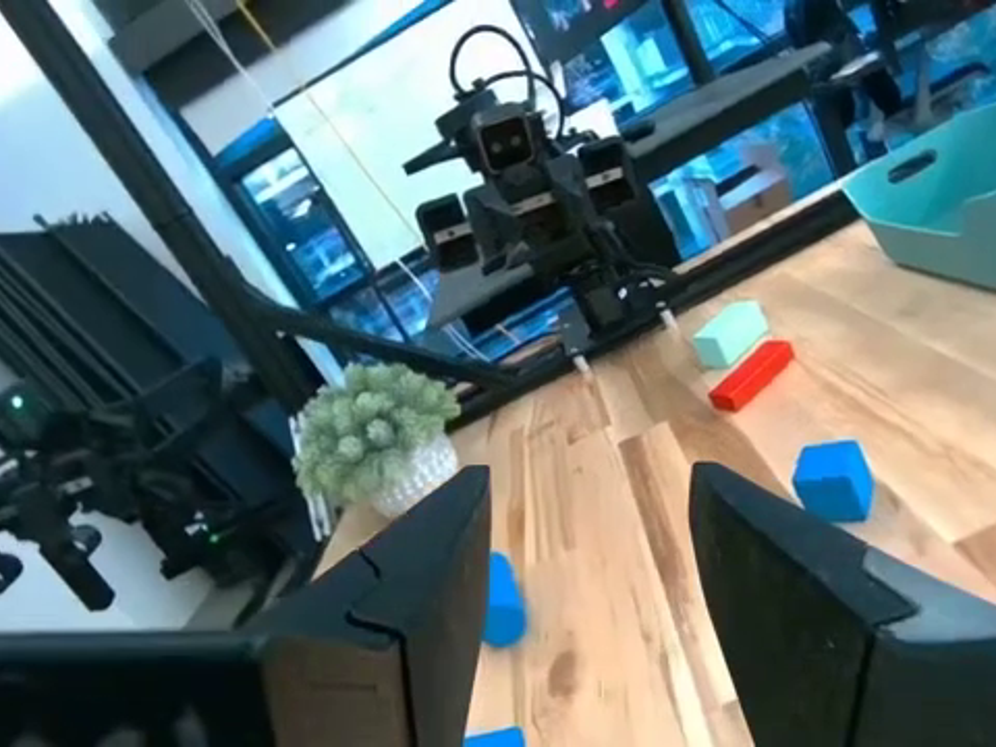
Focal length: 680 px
the blue block at (835, 476) left-right relation to gripper = right
sideways move to the red bar at (756, 372) (centimeters) = right by 15
gripper advance to level with the blue block at (835, 476) (centimeters) = 21
remaining stroke from fingertips to the red bar at (756, 372) (centimeters) = 38
